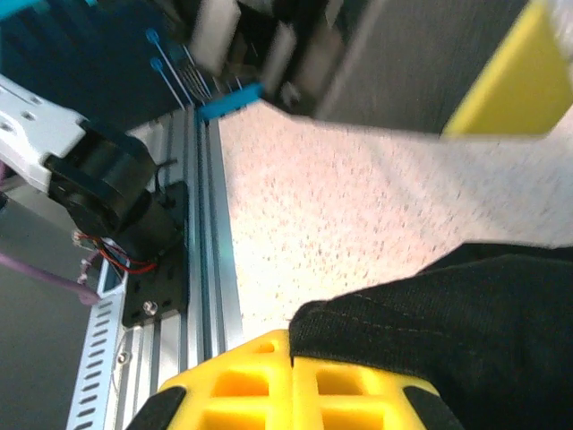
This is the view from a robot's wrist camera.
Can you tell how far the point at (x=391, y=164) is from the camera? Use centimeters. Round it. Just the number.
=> 38
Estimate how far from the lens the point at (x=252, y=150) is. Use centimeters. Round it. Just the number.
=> 48
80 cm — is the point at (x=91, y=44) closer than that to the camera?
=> Yes.
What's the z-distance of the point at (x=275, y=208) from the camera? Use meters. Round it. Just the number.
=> 0.39
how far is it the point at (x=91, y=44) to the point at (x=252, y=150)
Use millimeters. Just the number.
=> 309
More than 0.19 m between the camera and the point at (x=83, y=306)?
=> Yes.
